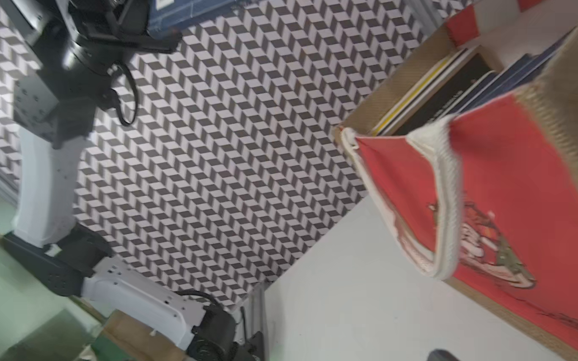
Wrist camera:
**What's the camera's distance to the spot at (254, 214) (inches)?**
28.6 inches from the camera.

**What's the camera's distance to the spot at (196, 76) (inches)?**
25.4 inches from the camera.

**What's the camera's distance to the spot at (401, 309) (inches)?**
15.2 inches from the camera.

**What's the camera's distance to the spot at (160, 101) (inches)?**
25.1 inches from the camera.

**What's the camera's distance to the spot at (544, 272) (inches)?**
7.7 inches from the camera.

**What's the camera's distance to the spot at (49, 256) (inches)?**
13.9 inches from the camera.

